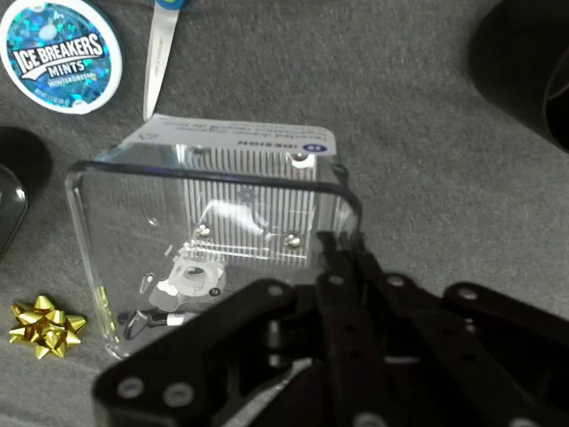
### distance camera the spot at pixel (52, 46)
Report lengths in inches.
10.8

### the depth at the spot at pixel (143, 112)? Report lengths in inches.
12.5

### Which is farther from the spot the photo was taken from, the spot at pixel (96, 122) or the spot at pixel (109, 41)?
spot at pixel (96, 122)

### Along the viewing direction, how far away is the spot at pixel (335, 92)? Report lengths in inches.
12.7

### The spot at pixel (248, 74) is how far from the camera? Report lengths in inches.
12.2

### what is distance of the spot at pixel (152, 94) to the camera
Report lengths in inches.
12.2

